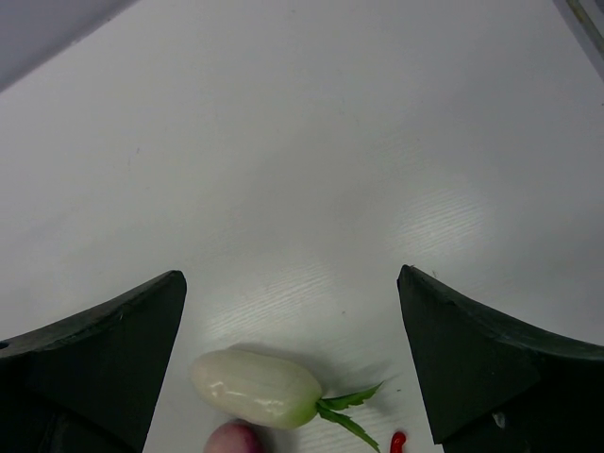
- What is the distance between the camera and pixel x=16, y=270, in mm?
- 480mm.
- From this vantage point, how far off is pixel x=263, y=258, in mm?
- 384mm.
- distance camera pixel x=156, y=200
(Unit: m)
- 0.431m.
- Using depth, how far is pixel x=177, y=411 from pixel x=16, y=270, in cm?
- 29.2cm.
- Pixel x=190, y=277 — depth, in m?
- 0.406m.
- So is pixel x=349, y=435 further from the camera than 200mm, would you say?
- Yep.
